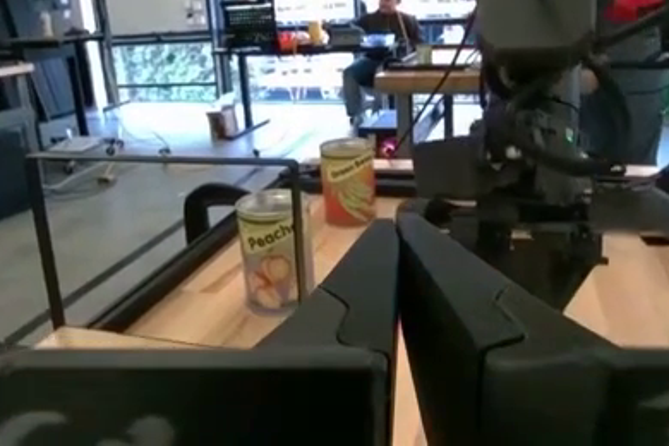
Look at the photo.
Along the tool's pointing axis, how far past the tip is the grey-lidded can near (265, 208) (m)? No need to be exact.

0.35

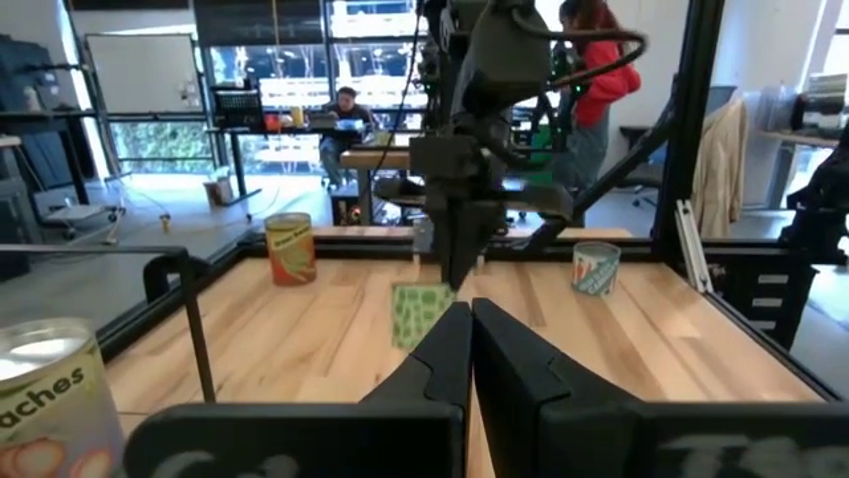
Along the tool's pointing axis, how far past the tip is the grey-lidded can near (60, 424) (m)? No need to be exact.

0.08

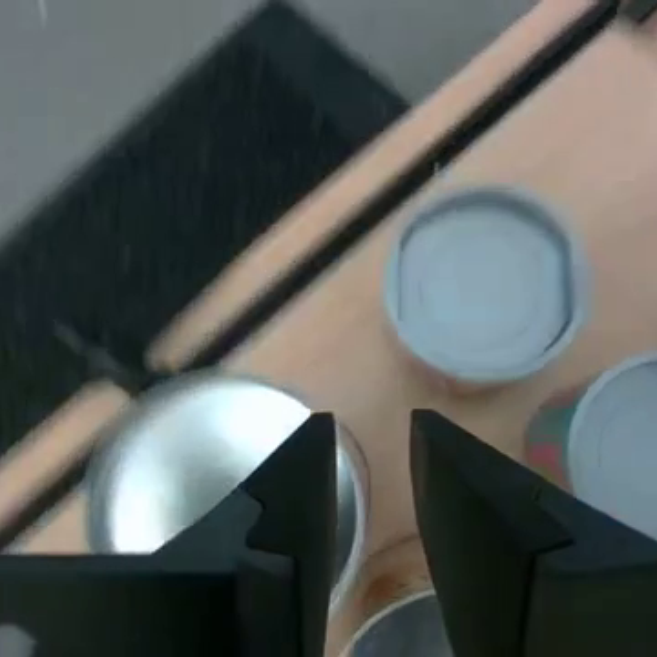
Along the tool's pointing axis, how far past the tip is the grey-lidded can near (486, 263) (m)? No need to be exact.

0.09

